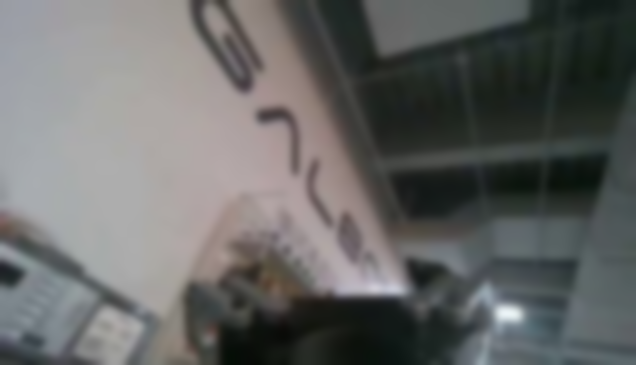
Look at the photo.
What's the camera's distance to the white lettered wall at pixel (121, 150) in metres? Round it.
1.6
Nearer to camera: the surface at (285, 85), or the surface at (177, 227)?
surface at (177, 227)
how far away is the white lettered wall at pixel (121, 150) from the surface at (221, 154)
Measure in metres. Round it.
0.7
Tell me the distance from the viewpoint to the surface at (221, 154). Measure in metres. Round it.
2.2
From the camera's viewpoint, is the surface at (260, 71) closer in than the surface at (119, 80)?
nope
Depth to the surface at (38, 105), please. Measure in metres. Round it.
1.3
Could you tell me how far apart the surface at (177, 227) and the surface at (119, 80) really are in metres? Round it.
0.8
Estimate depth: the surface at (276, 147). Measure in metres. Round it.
2.7
